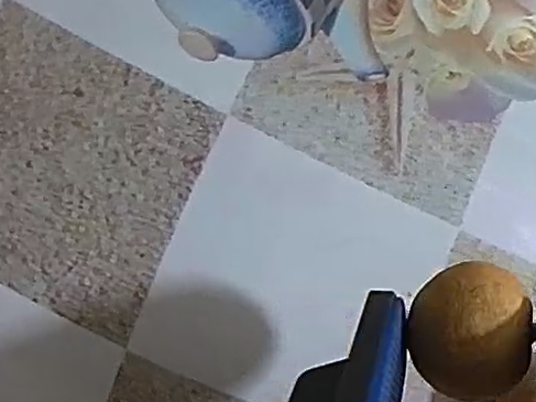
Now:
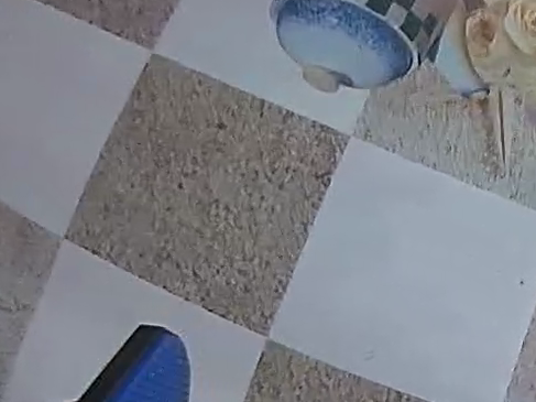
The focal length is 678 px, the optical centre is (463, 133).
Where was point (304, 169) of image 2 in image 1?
[172, 151]
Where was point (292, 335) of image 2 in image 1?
[153, 347]
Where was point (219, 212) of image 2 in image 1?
[72, 198]
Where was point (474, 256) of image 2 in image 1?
[360, 263]
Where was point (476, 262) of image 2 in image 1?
[361, 270]
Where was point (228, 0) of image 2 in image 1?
out of view
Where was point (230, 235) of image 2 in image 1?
[85, 226]
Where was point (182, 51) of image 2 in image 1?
out of view
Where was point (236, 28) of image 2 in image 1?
out of view
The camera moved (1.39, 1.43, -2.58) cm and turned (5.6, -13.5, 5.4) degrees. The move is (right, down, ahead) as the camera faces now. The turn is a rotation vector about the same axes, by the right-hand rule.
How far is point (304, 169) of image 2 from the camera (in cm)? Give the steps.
In image 1: (172, 151)
Lens distortion: too large to triangulate
Depth ≈ 18.6 cm
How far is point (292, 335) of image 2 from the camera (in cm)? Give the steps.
In image 1: (153, 347)
Lens distortion: too large to triangulate
Depth ≈ 17.3 cm
